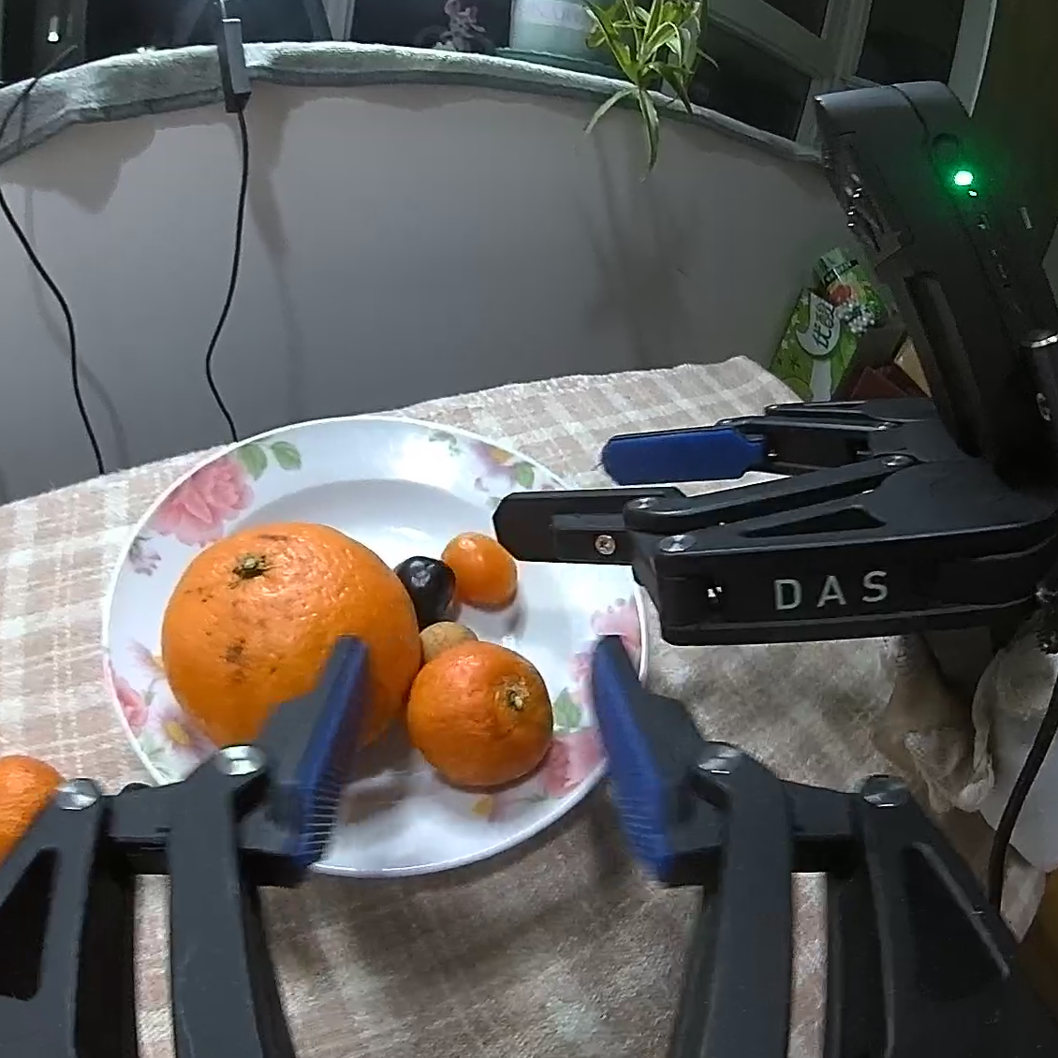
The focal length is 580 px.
Q: How far from the camera would you say the small mandarin is? Report lengths in centimetres. Roughly is fine. Spell it out.
A: thirteen centimetres
Q: the small mandarin, width
Report lengths in centimetres. Roughly is fine. Spell it out.
A: four centimetres
Q: Could you work out the distance between the small mandarin at (480,713) and the green plant at (651,33)? Report lengths in centimetres. Roughly is fine. Spell it out.
A: forty-one centimetres
